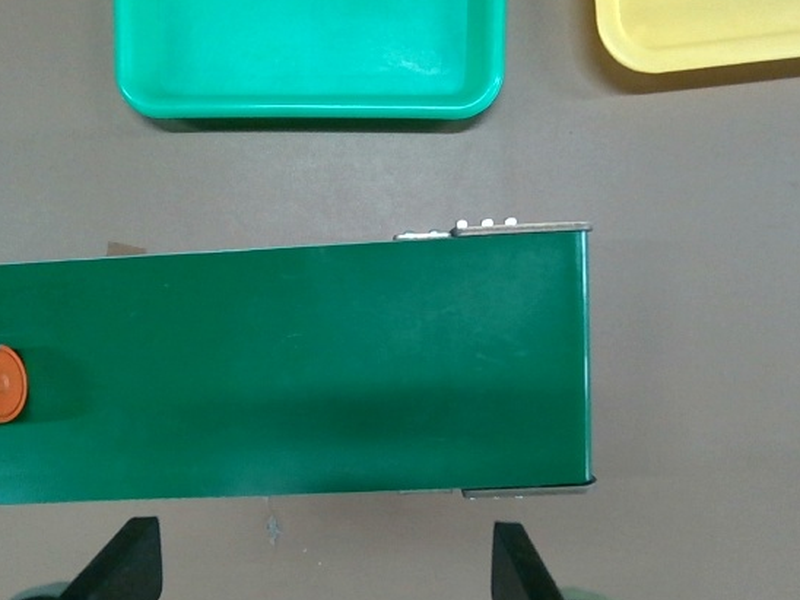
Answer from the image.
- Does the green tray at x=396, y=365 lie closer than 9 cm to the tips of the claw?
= no
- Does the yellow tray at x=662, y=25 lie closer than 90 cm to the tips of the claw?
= yes
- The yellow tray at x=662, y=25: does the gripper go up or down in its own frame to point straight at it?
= up
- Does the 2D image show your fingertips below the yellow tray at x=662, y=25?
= yes
